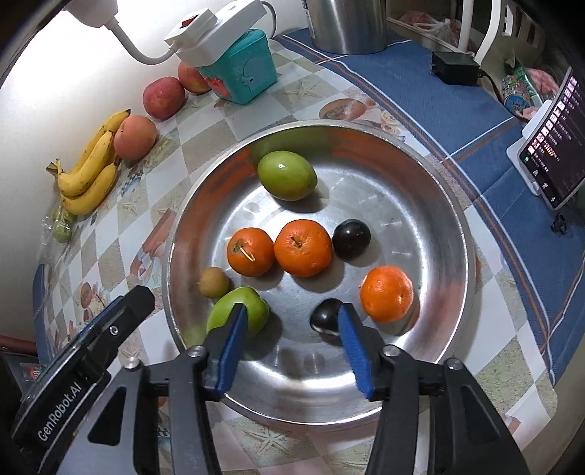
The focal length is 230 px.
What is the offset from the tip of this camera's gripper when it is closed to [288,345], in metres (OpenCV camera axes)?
(-0.003, 0.035, 0.031)

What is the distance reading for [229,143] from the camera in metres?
0.22

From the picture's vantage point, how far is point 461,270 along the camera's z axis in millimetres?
116

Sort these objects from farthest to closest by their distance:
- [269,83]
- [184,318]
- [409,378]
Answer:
[269,83] → [184,318] → [409,378]

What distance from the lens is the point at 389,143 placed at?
0.476 feet

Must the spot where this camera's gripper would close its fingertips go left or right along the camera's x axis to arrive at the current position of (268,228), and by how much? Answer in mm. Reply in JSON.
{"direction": "left", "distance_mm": 21}

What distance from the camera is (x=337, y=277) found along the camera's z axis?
0.17m

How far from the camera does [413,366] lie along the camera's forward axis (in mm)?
66

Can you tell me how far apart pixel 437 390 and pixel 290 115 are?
26.1 cm

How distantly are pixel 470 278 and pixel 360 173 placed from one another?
120 mm

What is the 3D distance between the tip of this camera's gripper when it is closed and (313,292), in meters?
0.04

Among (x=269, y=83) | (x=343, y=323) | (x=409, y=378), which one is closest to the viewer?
(x=409, y=378)

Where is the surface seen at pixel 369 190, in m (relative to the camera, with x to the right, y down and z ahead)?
(0.065, -0.050, 0.172)

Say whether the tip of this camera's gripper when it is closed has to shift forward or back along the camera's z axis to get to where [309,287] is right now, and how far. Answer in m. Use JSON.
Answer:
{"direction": "forward", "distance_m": 0.038}

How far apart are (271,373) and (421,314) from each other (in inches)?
4.80

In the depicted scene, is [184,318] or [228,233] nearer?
[184,318]

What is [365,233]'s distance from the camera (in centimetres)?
14.4

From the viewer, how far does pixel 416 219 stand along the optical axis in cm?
15.3

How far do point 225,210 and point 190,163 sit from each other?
0.09 m

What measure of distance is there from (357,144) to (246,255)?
0.12m

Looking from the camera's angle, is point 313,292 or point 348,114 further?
point 348,114

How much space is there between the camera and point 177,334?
0.15 meters

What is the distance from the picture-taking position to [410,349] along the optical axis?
0.13 metres

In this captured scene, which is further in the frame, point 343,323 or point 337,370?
point 337,370

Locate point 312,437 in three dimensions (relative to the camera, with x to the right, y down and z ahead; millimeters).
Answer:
(17, 151, 135)

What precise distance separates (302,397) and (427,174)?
0.608 ft

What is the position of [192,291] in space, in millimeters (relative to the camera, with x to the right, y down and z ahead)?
(-84, 34, 174)
